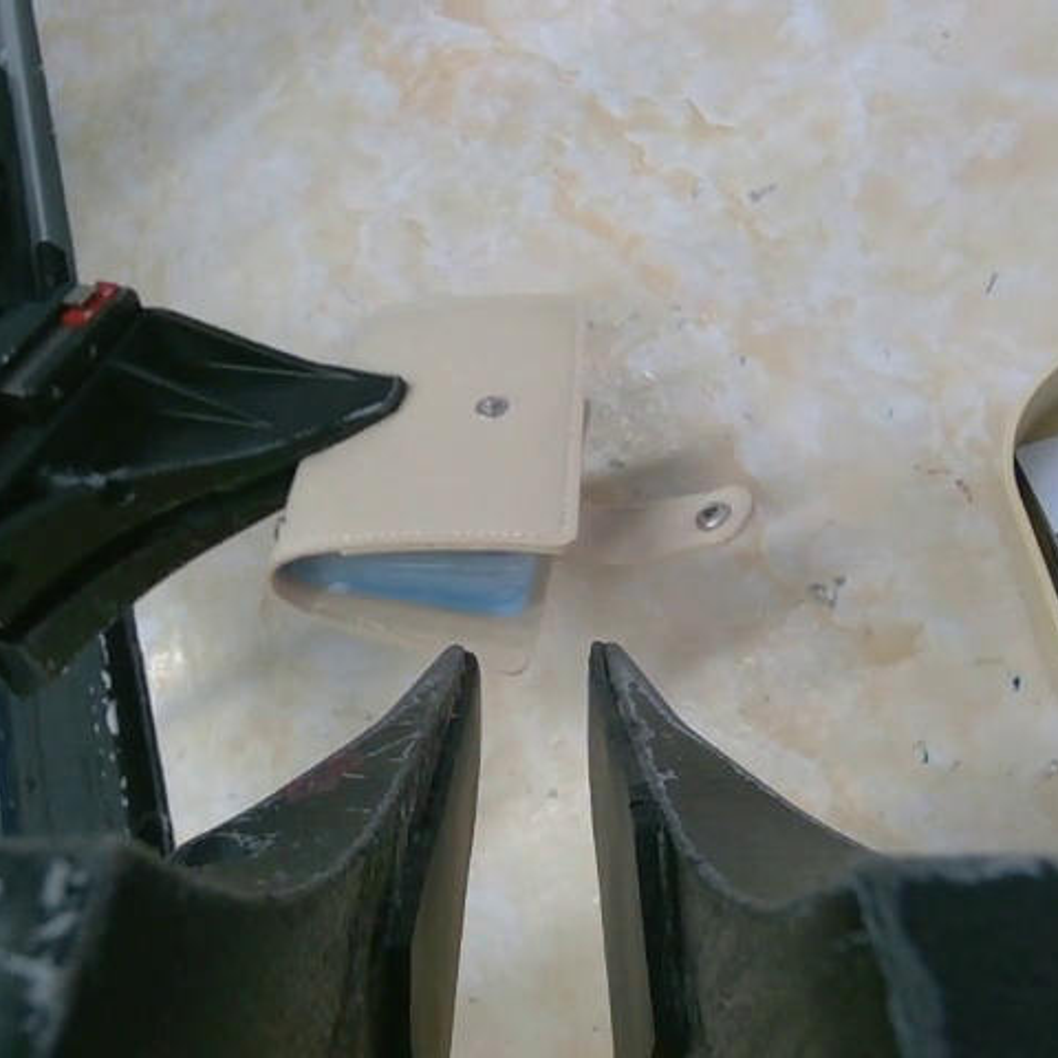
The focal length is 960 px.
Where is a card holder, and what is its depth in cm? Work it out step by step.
Pixel: (437, 512)
Opposite edges: (337, 623), (584, 399)
Apparent size = sqrt((584 - 337)**2 + (623 - 399)**2) = 333 px
Physical size ~ 8.8 cm
Distance = focal length * physical size / apparent size = 960 * 8.8 / 333 = 25.4 cm
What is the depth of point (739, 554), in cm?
32.2
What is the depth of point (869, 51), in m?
0.357
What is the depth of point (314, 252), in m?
0.434
